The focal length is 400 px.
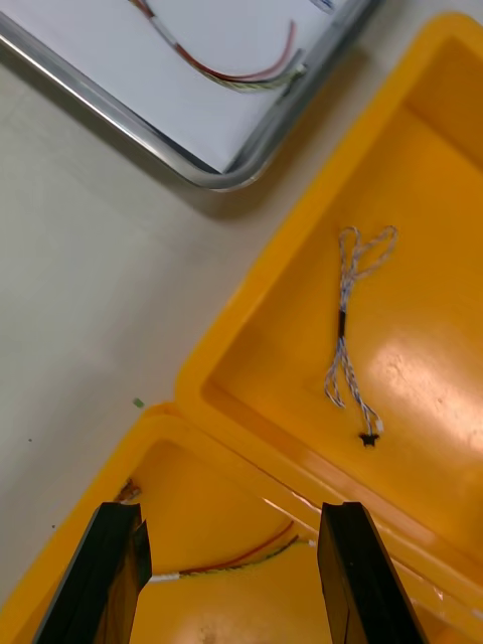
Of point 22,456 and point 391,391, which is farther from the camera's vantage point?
point 391,391

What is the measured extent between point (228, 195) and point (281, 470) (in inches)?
7.75

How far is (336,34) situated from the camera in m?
0.290

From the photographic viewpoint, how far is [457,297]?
32.2cm

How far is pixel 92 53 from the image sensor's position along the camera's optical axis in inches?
11.10

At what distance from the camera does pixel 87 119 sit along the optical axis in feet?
0.929

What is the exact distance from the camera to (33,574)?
0.228 meters

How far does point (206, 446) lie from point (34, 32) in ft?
1.006

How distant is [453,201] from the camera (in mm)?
319

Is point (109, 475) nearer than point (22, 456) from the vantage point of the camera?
Yes

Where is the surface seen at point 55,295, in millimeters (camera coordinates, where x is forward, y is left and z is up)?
(283, 127, 19)

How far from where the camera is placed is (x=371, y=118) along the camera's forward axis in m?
0.242

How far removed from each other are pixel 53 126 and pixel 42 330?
0.146 m

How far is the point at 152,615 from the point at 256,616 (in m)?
0.081

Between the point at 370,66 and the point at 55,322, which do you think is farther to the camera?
the point at 370,66

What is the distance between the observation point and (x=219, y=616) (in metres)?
0.309

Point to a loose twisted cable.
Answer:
(342,323)

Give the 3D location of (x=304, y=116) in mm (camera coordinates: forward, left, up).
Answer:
(304, -55, 158)
